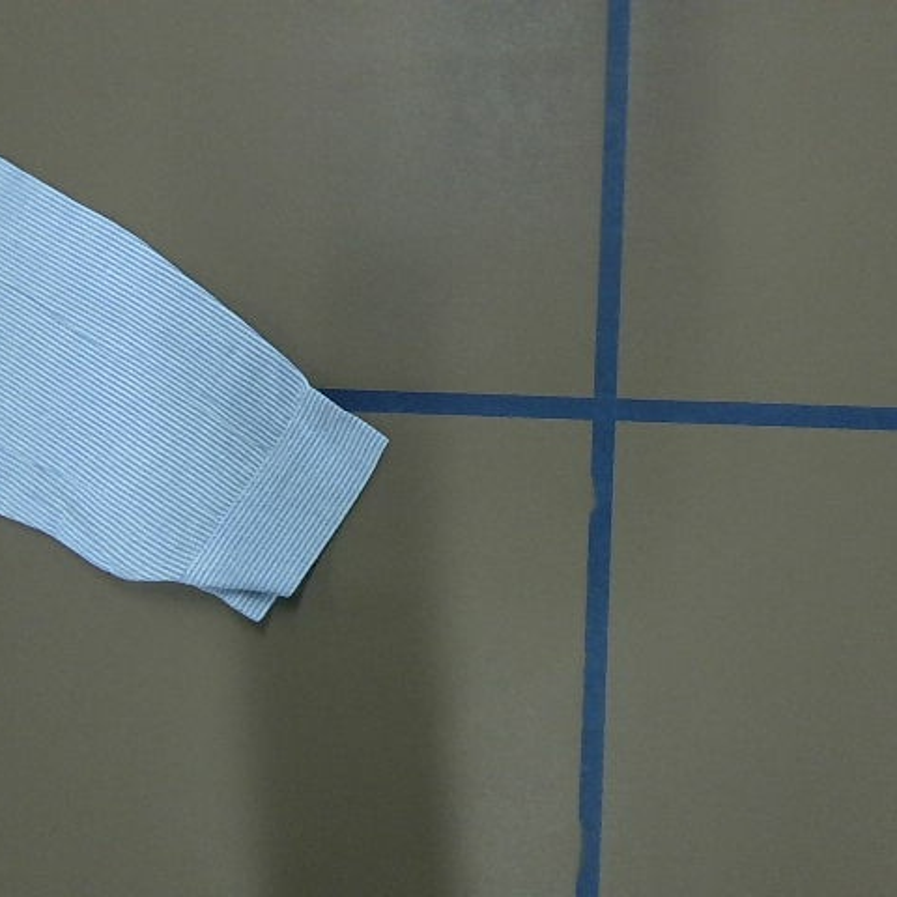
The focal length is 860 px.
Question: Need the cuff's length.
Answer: Around 3.9 inches

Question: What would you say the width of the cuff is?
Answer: Around 1.7 inches

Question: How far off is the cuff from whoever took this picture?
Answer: Around 15.2 inches

